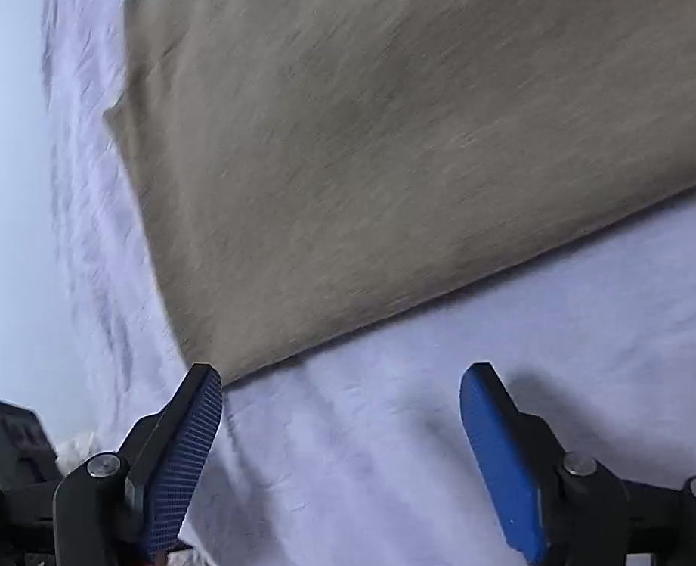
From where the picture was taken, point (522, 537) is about 69 millimeters away.
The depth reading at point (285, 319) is 175 millimeters.
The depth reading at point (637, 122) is 76 millimeters.
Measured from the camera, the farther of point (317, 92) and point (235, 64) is point (235, 64).
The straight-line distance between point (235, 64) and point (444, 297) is 129 millimeters.
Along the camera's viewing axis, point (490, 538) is 122 millimeters out.
